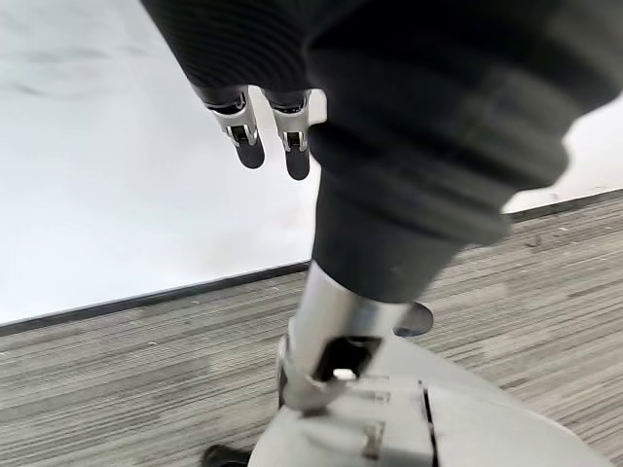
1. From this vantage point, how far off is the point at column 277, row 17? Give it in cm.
approximately 6.6 cm
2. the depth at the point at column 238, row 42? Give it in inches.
approximately 3.0 in
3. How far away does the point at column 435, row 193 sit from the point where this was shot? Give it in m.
approximately 0.061 m
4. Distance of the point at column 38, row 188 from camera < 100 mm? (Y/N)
N
